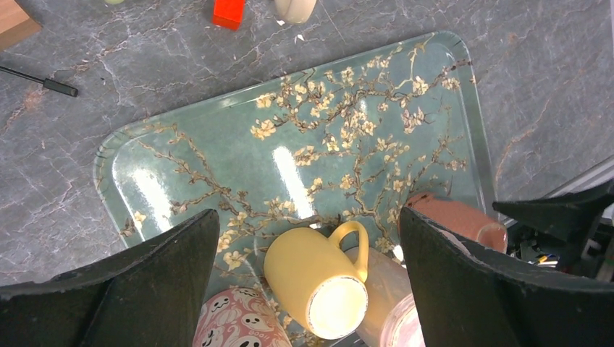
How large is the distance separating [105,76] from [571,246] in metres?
0.467

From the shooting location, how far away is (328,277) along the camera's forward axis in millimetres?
254

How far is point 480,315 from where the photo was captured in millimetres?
77

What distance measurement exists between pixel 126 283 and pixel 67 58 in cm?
27.4

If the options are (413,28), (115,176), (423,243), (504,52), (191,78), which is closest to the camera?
(423,243)

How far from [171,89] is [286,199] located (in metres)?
0.157

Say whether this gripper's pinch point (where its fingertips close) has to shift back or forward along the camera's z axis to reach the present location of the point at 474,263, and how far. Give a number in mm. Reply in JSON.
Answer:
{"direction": "back", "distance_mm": 68}

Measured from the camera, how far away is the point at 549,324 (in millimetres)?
56

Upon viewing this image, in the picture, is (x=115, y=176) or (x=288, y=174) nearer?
(x=115, y=176)

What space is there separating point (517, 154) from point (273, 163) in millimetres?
394

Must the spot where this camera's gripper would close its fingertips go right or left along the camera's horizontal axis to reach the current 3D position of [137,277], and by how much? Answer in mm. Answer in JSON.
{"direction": "left", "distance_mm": 42}

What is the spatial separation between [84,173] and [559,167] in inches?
26.56

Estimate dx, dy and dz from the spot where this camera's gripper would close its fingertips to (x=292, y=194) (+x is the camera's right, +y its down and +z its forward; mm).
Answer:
(-20, 4, 193)

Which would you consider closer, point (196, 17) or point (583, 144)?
point (196, 17)

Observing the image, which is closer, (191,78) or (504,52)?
(191,78)

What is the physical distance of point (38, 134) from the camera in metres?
0.257

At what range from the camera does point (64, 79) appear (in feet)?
0.853

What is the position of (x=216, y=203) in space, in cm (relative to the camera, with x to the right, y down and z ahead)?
(-9.5, 2.9, 31.3)

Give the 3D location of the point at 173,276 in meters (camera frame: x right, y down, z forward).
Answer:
(-0.044, 0.032, 0.099)

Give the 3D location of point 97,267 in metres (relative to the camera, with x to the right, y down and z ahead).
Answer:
(-0.056, 0.024, 0.081)

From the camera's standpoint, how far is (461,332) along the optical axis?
0.087m

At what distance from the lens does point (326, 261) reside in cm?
27.3

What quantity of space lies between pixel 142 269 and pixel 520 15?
57.7 cm

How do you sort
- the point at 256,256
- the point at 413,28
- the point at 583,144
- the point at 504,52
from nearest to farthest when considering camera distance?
the point at 256,256 < the point at 413,28 < the point at 504,52 < the point at 583,144

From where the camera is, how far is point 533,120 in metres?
0.493

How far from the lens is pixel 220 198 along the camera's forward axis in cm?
31.4

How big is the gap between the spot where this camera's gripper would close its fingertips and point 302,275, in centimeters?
13.7
